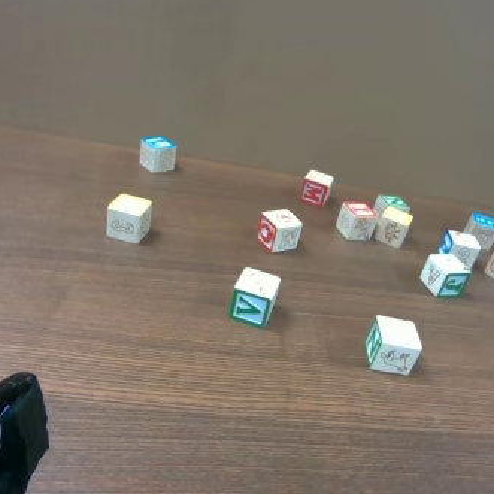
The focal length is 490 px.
1. To swap the letter-A cube near (257, 284) and the pale wooden cube near (393, 344), which way should someone at the camera slide the letter-A cube near (257, 284), left or right?
Right.
2. In image terms, which way, right or left, should the gripper shift to go from the letter-A cube near (257, 284) over to the pale wooden cube near (393, 344)?
Right.
3. Which of the letter-A cube near (257, 284) or the red-faced cube near (317, 185) would a wiper moving downward from the image's top border reach sooner?
The red-faced cube.
4. First claim: the red-faced cube near (317, 185) is not nearer the camera than the letter-A cube near (257, 284). Second claim: the letter-A cube near (257, 284) is not nearer the camera than the red-faced cube near (317, 185). Which is mistaken, the second claim or the first claim?
The second claim.
